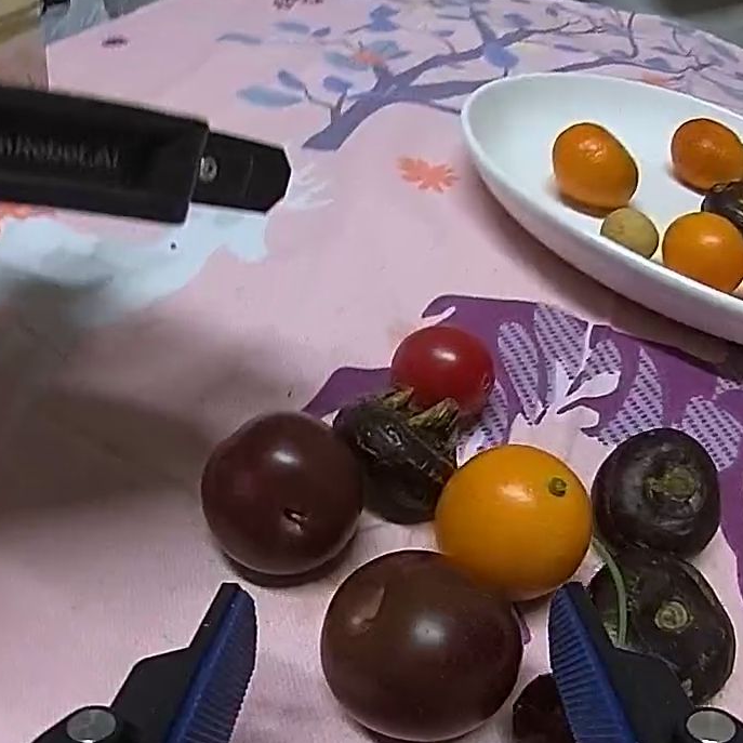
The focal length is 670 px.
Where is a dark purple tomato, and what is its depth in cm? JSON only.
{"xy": [421, 651], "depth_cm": 12.1}
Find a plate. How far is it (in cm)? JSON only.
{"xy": [511, 124], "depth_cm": 33.0}
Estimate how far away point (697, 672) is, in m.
0.14
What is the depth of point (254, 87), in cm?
38.8
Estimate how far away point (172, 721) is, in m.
0.08
